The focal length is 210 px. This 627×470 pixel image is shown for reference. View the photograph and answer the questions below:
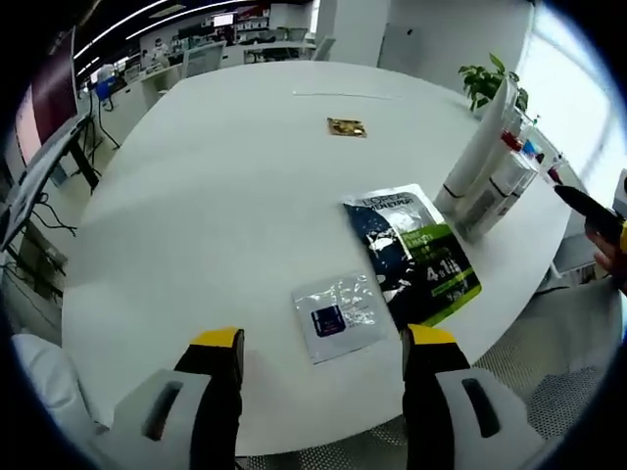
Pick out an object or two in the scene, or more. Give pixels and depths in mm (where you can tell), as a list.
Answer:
- small gold sachet [345,127]: 323 mm
- round white table [216,186]: 224 mm
- tall white tube [478,147]: 149 mm
- clear sample sachet [339,315]

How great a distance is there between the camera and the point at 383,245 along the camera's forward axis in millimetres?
192

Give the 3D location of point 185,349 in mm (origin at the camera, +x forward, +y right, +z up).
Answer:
(127, -110, -95)

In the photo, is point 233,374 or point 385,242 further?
point 385,242

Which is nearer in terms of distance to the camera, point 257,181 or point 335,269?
point 335,269

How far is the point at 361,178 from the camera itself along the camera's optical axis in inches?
9.80

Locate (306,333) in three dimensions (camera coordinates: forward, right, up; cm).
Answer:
(14.7, -0.9, -7.7)

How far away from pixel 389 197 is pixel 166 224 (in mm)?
261

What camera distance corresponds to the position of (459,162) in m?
0.180

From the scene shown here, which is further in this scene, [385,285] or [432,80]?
[432,80]

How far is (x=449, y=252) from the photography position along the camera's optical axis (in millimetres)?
194

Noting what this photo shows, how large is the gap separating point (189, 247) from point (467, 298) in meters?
0.292

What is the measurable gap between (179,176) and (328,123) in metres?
0.257

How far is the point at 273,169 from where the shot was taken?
245 mm

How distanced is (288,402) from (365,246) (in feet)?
0.504

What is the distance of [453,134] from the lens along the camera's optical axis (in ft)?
1.311

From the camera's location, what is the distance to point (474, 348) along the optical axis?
139 millimetres

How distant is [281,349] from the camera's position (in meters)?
0.139
